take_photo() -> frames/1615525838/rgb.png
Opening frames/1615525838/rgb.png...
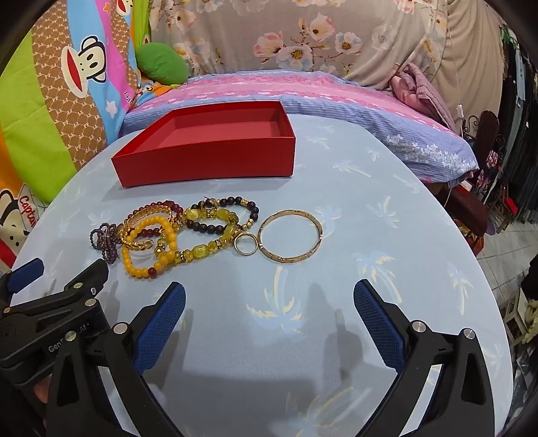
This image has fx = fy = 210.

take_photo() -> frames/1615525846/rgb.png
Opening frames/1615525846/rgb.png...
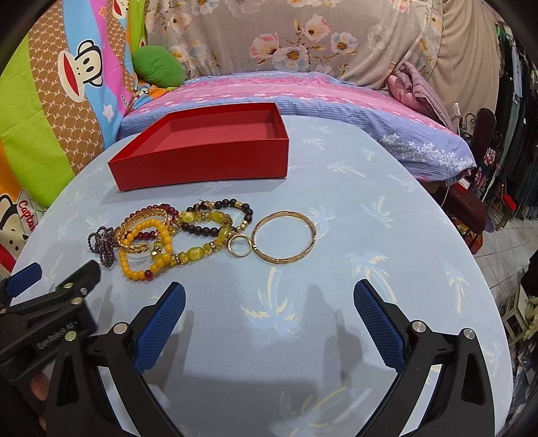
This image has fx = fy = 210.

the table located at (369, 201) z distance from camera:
22.2 centimeters
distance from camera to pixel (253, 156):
22.6 centimeters
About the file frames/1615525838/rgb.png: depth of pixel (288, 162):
23.2 centimeters
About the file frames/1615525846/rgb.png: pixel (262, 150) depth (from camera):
22.0 centimeters
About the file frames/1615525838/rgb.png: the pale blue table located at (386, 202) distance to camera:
21.9 centimeters
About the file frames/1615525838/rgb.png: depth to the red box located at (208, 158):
22.3 centimeters
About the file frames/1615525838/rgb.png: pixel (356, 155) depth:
30.4 centimeters
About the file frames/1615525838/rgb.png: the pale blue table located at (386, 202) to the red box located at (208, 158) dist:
21.4 centimeters
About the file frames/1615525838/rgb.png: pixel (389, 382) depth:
9.0 centimeters
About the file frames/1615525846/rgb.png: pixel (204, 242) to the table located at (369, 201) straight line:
18.5 centimeters
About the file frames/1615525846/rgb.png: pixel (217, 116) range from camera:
39.5 centimeters
